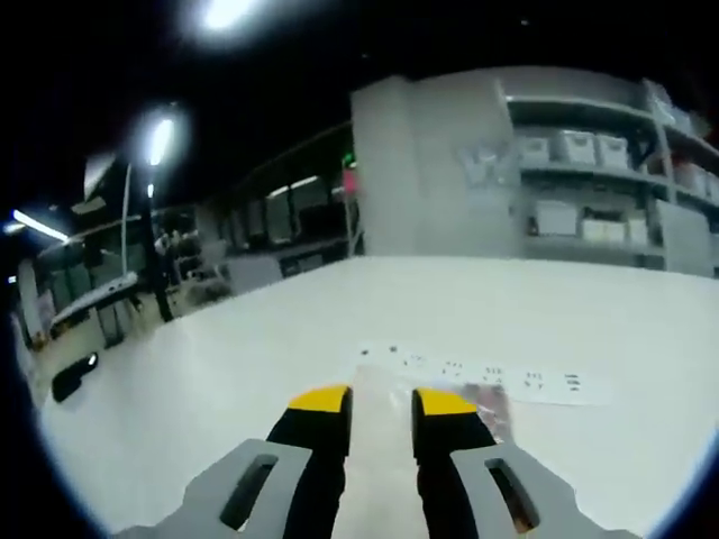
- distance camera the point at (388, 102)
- 2.36 m
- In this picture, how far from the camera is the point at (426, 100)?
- 2.33 m
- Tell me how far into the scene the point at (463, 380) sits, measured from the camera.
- 0.20 m
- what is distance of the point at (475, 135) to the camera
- 2.22 m
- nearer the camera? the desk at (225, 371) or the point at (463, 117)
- the desk at (225, 371)
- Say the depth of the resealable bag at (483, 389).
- 0.16 m
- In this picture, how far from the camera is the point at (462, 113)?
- 2.20 m
